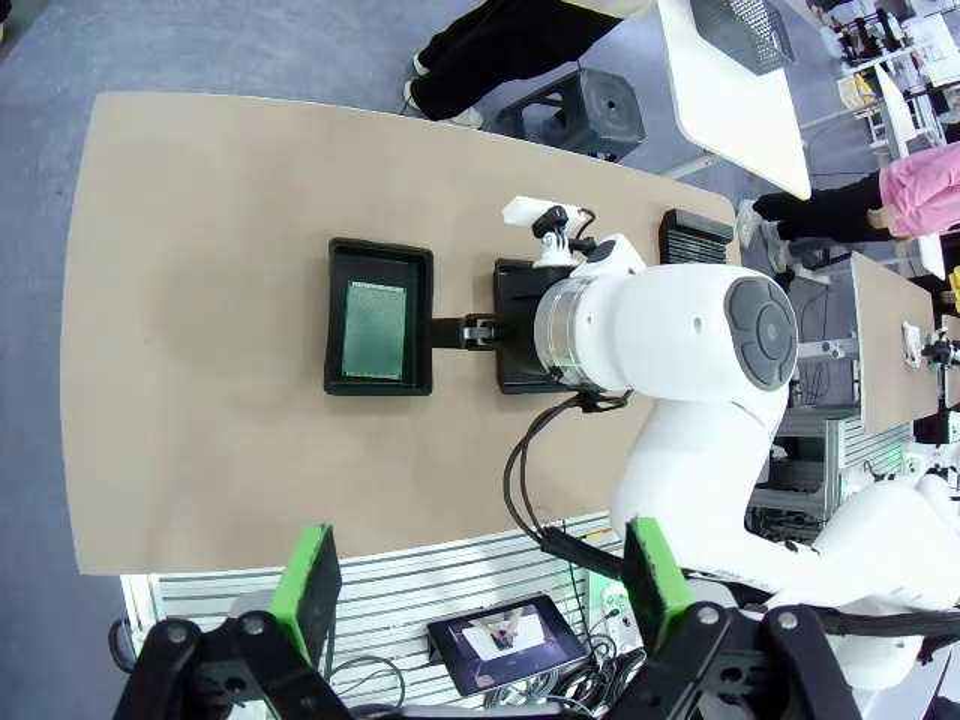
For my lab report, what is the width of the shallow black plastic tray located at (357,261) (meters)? 0.129 m
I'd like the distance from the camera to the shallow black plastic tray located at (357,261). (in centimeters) 67.1 cm
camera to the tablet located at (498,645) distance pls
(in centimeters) 82.0 cm
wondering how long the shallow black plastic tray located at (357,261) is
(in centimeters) 19.0 cm
